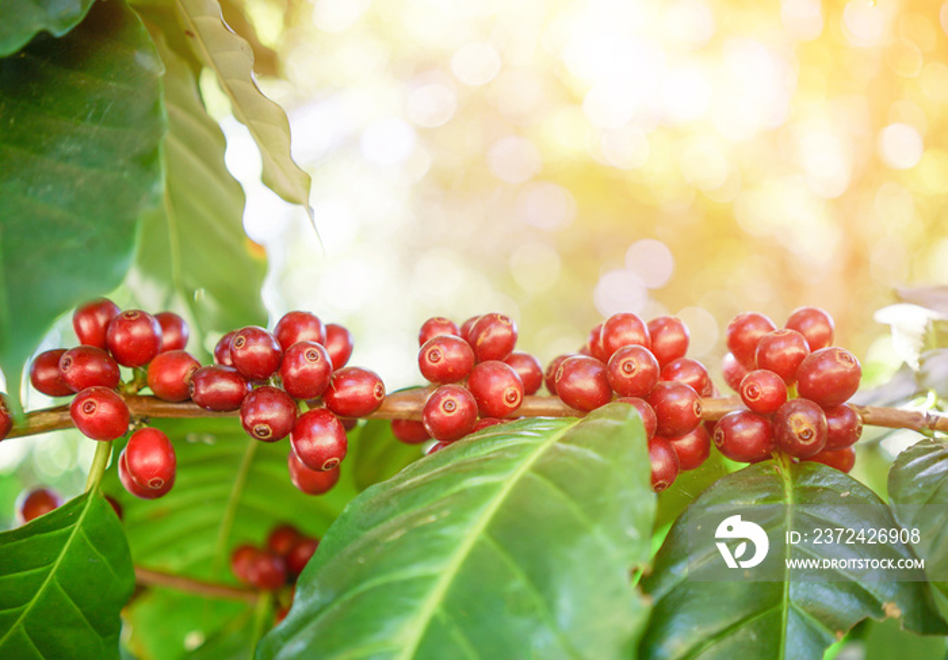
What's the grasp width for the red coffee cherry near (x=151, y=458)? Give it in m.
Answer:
0.014 m
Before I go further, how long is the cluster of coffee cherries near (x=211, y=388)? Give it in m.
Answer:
0.078 m
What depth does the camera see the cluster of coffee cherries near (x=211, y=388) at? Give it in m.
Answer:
0.181 m
